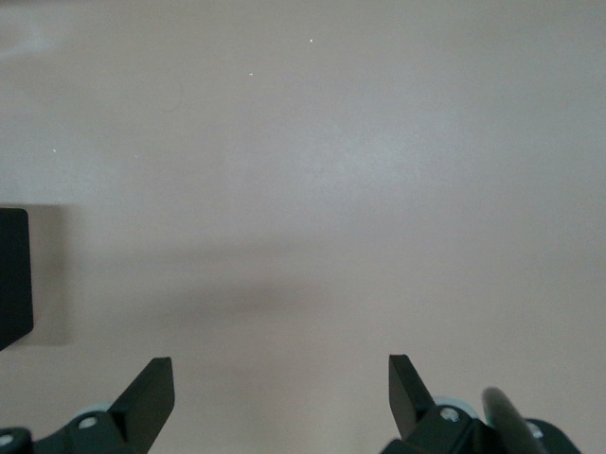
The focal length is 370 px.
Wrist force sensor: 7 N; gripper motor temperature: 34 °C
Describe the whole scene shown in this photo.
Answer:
A plain, pale greyish-beige surface fills most of the view, with a soft sheen, blurry shadows and a few tiny white specks. Two dark gripper fingers reach in from the bottom edge, and part of a black object shows at the left edge.
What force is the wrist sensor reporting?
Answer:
The wrist force sensor is reporting 7 N.
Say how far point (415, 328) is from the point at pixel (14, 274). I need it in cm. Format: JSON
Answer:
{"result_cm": 68.8}
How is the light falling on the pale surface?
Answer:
It is soft and uneven, with a faint bright sheen and some blurry shadows.
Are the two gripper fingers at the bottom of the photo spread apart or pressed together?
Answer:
They are spread apart, with a wide gap between them.
